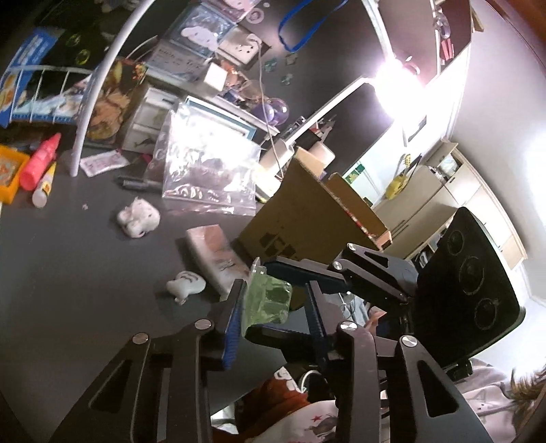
- The spot at pixel (407,235) vs the spot at pixel (308,334): how much deeper into the scene is the first? A rough figure will do. Answer in a sentence.
- The additional distance from the camera to the spot at pixel (407,235), beyond the spot at pixel (308,334), is 229 cm.
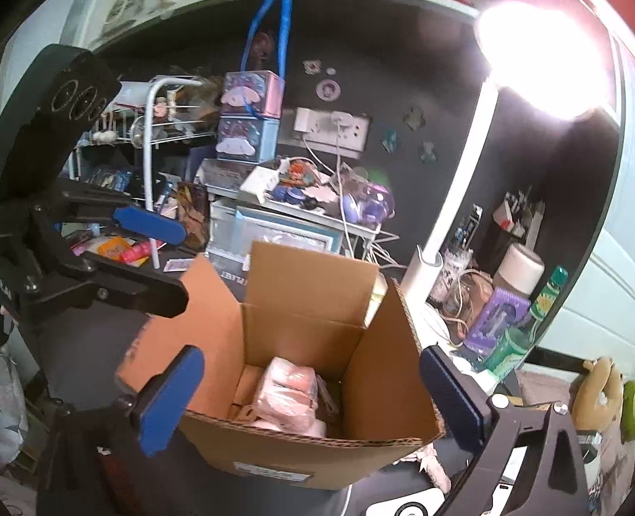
- The spot at pixel (239,130) vs the spot at pixel (170,332): how much deeper into the scene is the first? A rough figure will do. Answer in a sentence.
- The additional distance from the camera to the spot at pixel (239,130), beyond the spot at pixel (170,332), is 25 cm.
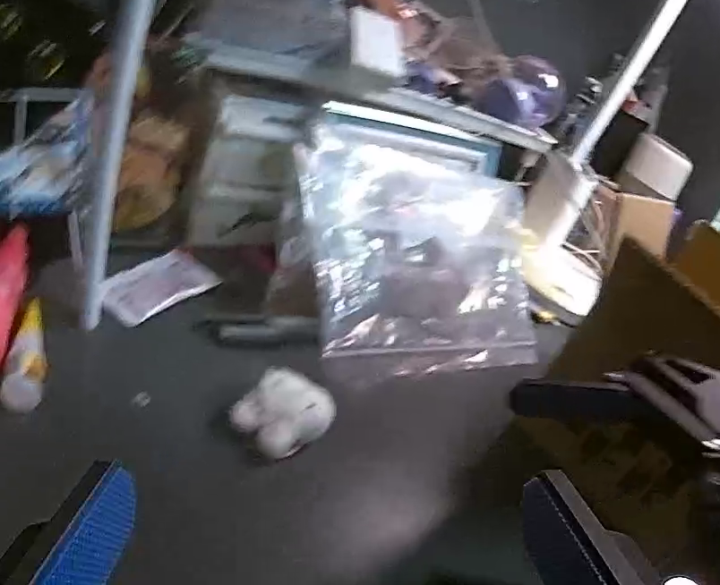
- The spot at pixel (507,126) vs the spot at pixel (252,25): how much deeper into the scene is the first? A rough figure will do. Answer in a sentence.
- The additional distance from the camera to the spot at pixel (507,126), beyond the spot at pixel (252,25), is 13 cm.
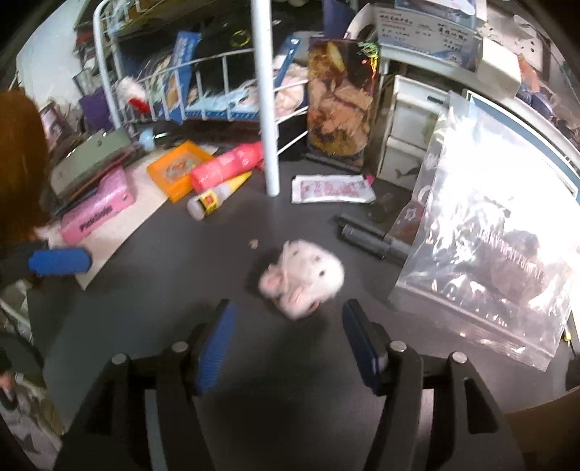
- The spot at pixel (219,112) vs the spot at pixel (396,295): how much deeper into the scene is the first? A rough figure will do. Answer in a sentence.
- The additional distance from the camera to the spot at pixel (219,112), beyond the spot at pixel (396,295), is 5 cm.
